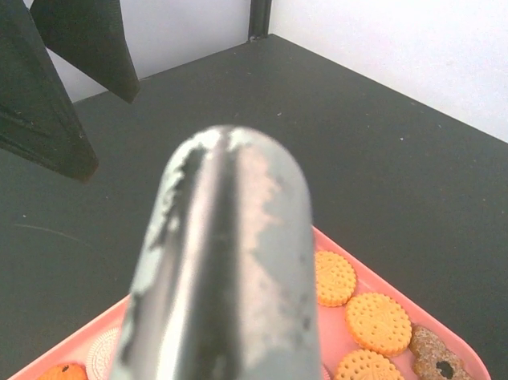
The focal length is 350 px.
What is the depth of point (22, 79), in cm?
11.3
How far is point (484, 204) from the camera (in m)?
0.360
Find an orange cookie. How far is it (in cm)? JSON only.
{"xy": [377, 321], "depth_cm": 25.5}
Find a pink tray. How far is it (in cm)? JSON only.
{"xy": [71, 351], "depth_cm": 24.4}
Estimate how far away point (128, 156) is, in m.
0.398
